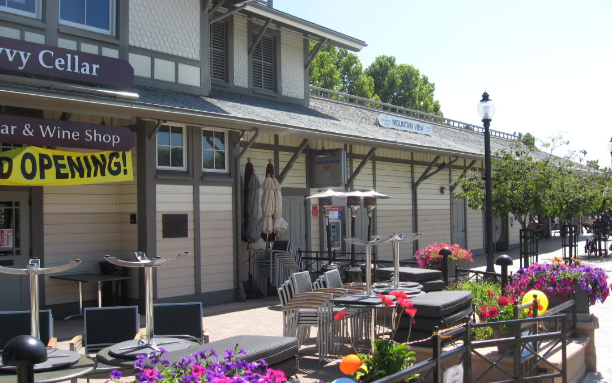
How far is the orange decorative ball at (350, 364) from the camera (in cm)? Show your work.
Opposite edges: (339, 364), (361, 364)
True span ≈ 15.3 cm
Span in the image = 361 - 339 = 22 px
Focal length ≈ 560 px
Distance from the camera = focal length * true span / span in the image = 560 * 15.3 / 22 = 389.5 cm
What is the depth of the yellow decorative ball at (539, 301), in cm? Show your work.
Opposite edges: (524, 293), (547, 308)
True span ≈ 30.8 cm
Span in the image = sqrt((547 - 524)^2 + (308 - 293)^2) = 27 px
Distance from the camera = focal length * true span / span in the image = 560 * 30.8 / 27 = 638.8 cm
